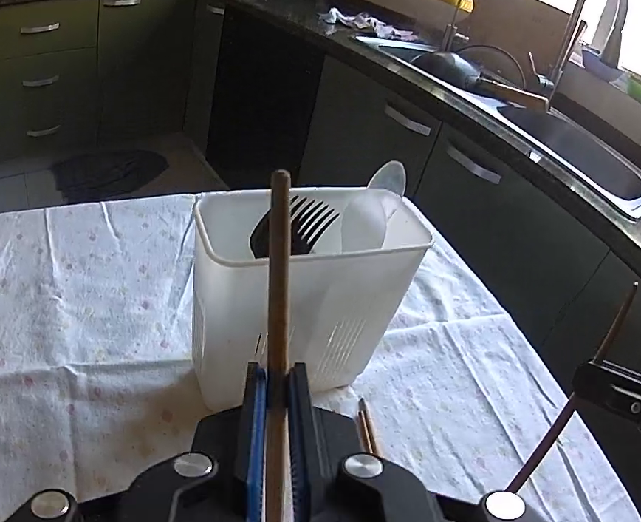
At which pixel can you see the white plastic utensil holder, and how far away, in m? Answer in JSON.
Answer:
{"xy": [234, 300], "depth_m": 0.244}

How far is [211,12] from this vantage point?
4.894ft

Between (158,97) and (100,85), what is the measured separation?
0.278 m

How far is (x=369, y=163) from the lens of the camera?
1050 mm

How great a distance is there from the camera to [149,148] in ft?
6.373

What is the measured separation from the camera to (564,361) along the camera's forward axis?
0.727 meters

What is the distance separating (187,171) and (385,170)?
67.58 inches

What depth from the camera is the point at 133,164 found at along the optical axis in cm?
182.5

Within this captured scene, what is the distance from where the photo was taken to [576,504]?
1.059 ft

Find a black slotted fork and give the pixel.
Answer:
(300, 226)

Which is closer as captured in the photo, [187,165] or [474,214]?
[474,214]

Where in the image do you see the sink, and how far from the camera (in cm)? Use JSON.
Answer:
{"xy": [588, 160], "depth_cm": 96.9}

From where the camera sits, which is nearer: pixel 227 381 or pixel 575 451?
pixel 227 381

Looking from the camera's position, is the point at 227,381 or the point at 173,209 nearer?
the point at 227,381

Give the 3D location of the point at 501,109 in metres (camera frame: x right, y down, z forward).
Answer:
(0.411, -0.336, 0.921)

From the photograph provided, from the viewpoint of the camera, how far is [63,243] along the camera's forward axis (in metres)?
0.420

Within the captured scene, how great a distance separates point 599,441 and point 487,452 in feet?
1.680

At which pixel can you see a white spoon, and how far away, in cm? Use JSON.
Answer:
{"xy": [371, 219], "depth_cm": 31.7}

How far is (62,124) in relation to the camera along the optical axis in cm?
160.1

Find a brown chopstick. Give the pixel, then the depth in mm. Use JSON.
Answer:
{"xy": [278, 263], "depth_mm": 116}

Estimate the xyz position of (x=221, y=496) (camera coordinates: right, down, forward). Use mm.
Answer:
(-17, 43, 73)

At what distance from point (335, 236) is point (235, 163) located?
55.17 inches
